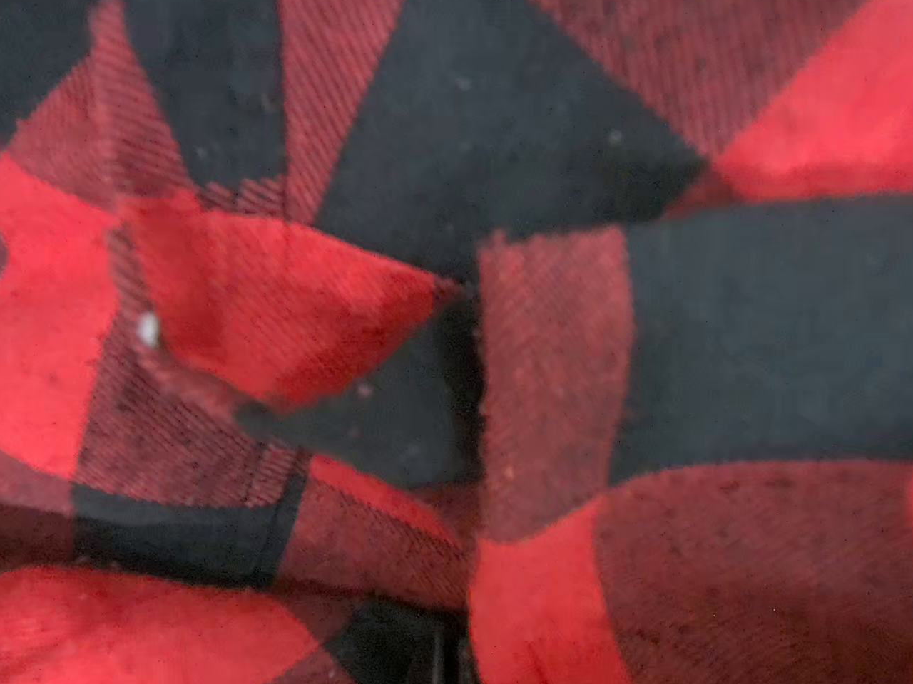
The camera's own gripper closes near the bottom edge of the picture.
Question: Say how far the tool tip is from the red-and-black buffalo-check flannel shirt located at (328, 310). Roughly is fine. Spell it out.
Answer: three inches

